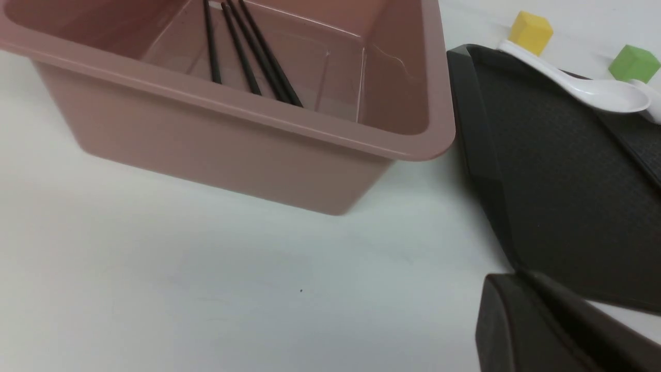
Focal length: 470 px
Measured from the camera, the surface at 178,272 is 0.24 metres away.
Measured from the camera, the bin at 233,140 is 0.23 metres away.
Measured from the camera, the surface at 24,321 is 0.20 metres away.
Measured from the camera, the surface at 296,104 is 0.35 metres away.
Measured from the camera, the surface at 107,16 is 0.29 metres away.
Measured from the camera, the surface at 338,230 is 0.28 metres away.
